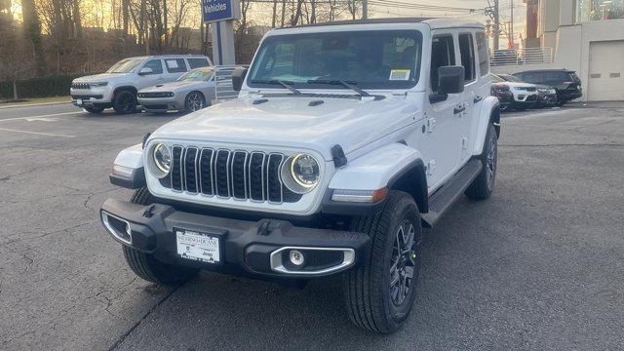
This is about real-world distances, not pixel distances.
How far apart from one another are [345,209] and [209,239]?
808 mm

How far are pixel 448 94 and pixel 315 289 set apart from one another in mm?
1970

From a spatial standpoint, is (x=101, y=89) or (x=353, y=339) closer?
(x=353, y=339)

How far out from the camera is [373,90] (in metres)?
4.71

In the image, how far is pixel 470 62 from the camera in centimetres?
617

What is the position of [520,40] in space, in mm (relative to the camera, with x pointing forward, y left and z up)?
(61562, -21321, 13831)

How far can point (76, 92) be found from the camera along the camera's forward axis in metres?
18.9

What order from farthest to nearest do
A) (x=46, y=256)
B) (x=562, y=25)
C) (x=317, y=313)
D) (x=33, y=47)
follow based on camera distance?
1. (x=33, y=47)
2. (x=562, y=25)
3. (x=46, y=256)
4. (x=317, y=313)

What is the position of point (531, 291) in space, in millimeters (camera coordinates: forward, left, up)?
(4391, -1606, -844)

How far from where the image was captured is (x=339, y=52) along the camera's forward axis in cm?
498

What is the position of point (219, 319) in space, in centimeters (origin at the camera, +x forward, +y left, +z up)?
(403, 62, -96)

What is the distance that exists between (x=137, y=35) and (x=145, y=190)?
44244 mm

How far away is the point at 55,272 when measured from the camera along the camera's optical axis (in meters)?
4.94

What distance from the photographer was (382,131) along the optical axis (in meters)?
3.98

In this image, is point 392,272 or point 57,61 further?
point 57,61

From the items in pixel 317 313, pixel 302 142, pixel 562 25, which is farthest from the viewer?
pixel 562 25

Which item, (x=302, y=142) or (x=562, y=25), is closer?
(x=302, y=142)

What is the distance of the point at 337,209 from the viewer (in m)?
3.28

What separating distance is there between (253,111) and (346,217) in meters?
1.19

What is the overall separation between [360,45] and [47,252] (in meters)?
3.34

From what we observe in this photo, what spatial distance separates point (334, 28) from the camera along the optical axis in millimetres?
5113

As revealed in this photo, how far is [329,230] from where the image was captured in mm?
3348

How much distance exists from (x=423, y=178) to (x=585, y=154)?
725 centimetres
